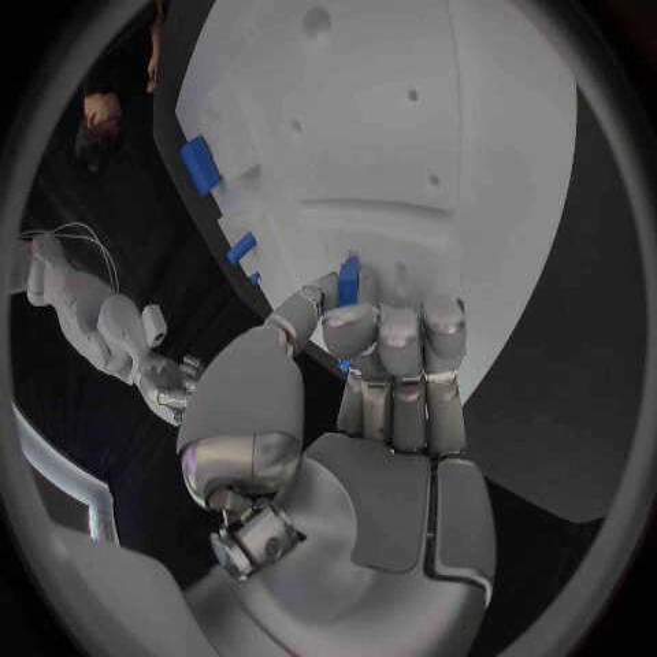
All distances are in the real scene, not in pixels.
- Determine the distance from the point at (x=481, y=274) to the point at (x=352, y=162).
- It comes to 0.09m.
- Point to the board, then give the depth in m.
- (x=412, y=138), 0.06m
